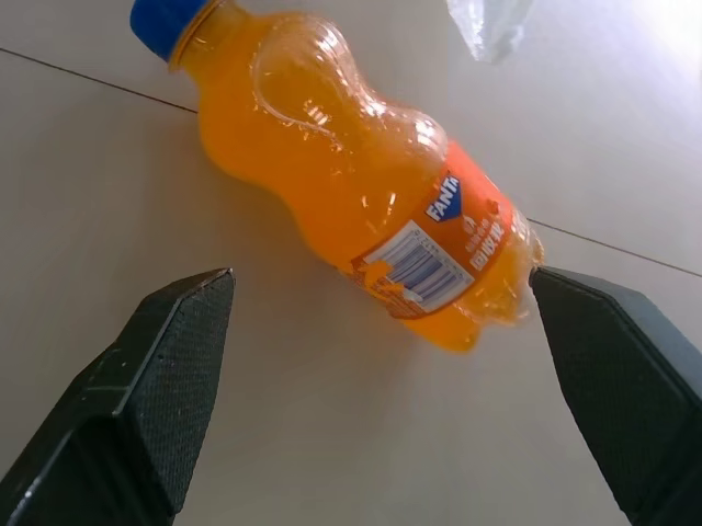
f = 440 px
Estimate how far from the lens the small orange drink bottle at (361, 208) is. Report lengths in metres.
Maybe 0.133 m.
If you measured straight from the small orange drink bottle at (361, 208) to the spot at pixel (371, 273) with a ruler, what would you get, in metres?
Close to 0.023 m.
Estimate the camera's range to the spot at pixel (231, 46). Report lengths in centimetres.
Roughly 11.6 cm.
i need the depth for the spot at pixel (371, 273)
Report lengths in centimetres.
Roughly 14.4 cm.
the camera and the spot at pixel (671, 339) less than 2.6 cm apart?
No.
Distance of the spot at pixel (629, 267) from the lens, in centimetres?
Approximately 29.4 cm.
